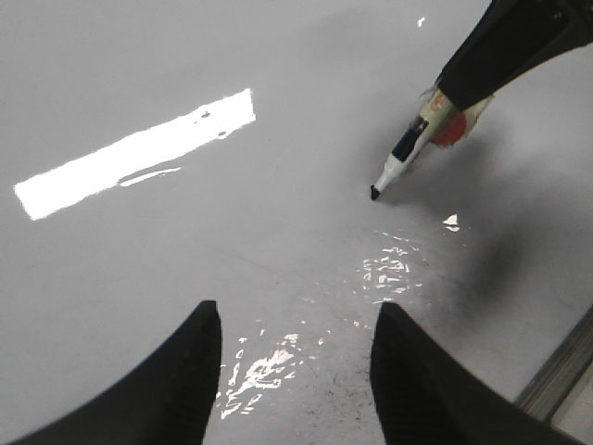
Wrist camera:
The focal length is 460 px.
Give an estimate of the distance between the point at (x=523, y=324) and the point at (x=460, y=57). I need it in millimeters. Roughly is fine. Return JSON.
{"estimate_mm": 175}
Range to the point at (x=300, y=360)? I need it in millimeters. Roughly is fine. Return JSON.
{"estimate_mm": 239}
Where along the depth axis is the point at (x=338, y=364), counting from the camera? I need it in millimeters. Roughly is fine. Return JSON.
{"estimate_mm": 246}
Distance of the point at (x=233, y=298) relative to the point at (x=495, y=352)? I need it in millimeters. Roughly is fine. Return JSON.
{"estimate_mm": 166}
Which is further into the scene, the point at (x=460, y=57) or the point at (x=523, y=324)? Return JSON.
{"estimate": "point at (x=523, y=324)"}
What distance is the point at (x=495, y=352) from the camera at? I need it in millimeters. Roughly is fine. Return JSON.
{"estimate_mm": 283}
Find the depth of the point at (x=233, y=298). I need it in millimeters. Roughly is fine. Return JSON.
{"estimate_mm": 240}
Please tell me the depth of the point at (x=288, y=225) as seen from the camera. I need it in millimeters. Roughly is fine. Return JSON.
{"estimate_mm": 268}
